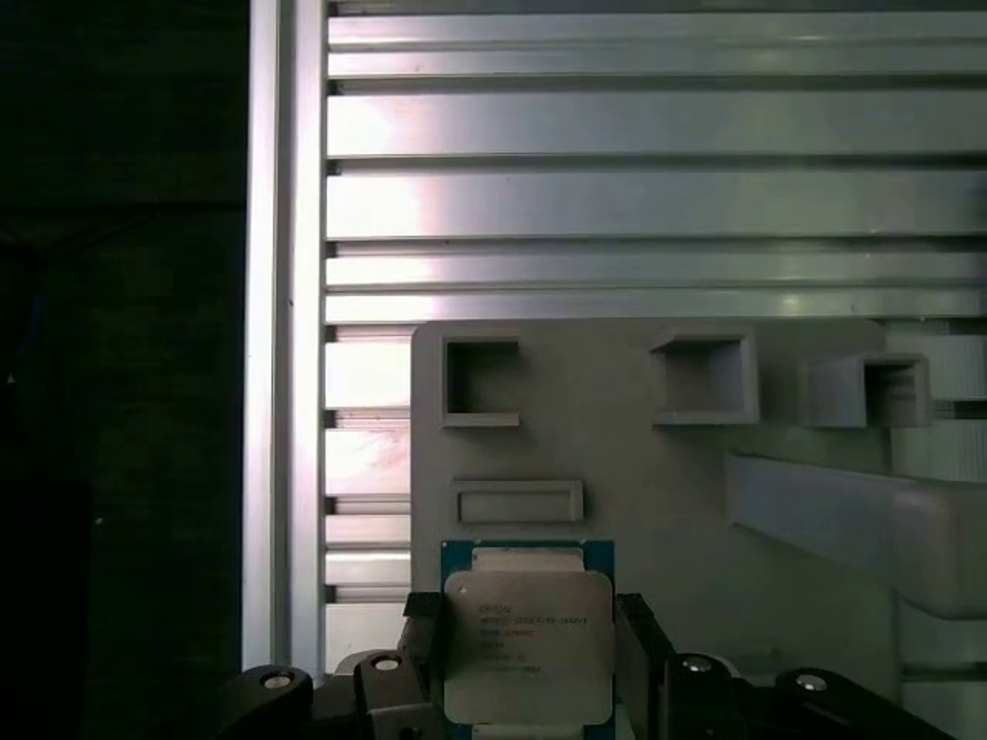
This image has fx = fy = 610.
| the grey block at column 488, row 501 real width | 1.8 cm. |
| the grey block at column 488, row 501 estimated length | 5.3 cm. |
